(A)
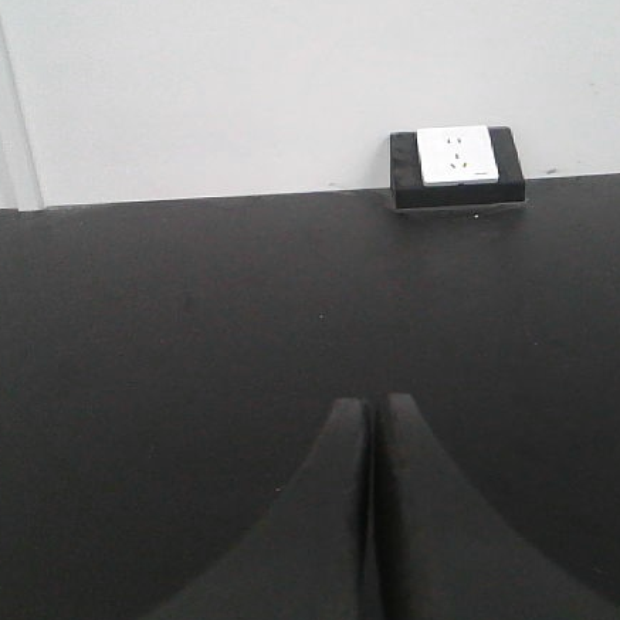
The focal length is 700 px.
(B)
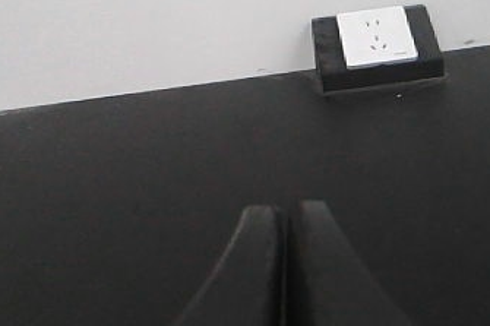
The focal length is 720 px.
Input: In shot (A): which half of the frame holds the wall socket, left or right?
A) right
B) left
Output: A
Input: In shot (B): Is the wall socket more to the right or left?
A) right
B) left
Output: A
